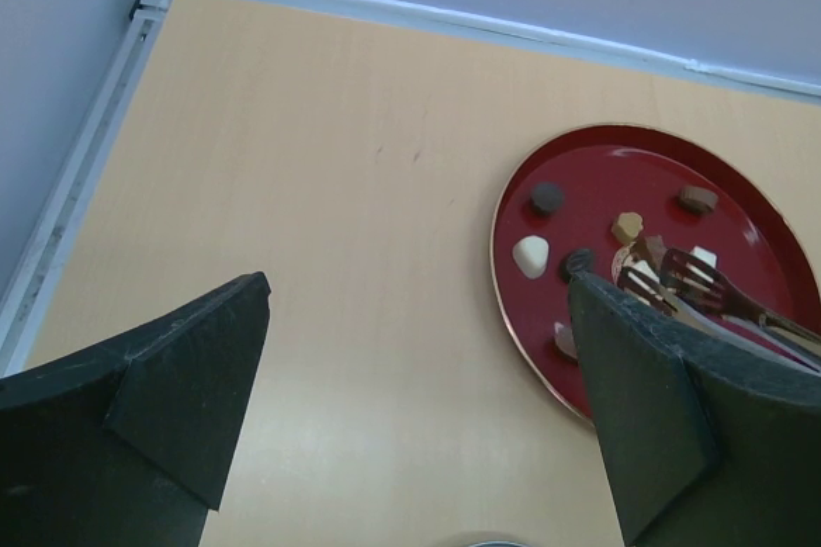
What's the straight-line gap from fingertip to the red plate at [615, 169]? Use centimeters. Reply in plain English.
It's 42.2 centimeters.
